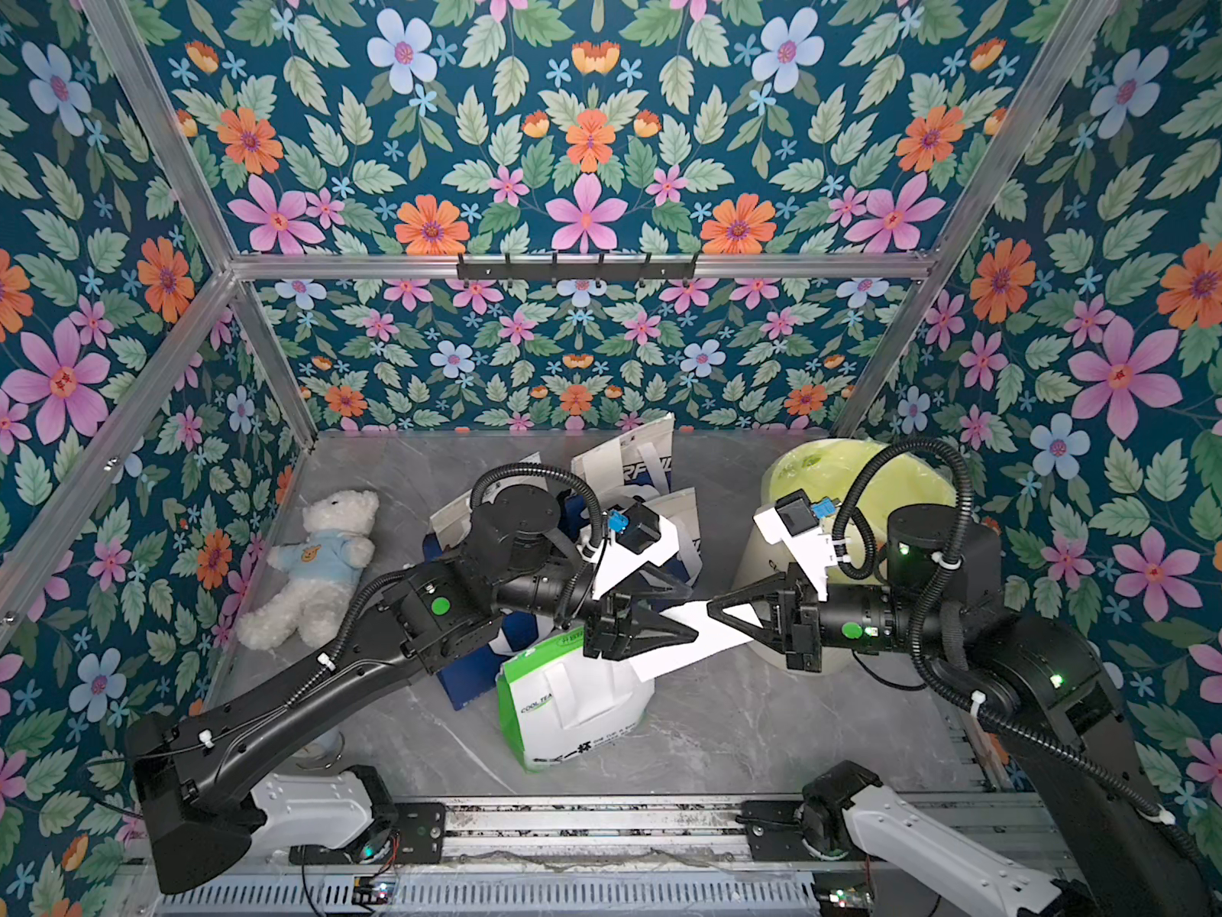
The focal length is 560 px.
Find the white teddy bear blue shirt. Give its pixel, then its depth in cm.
(321, 568), 94.2 cm
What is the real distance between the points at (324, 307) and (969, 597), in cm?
102.8
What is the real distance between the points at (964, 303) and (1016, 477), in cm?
30.4
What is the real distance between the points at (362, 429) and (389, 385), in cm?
15.5
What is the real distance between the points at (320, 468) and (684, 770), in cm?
88.8
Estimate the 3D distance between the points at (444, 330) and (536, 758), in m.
0.757
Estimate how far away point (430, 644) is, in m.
0.445
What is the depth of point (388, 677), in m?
0.443
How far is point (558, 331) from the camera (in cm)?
107.5
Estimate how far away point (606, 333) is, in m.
1.075
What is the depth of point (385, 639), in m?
0.448
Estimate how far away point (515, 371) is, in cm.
114.6
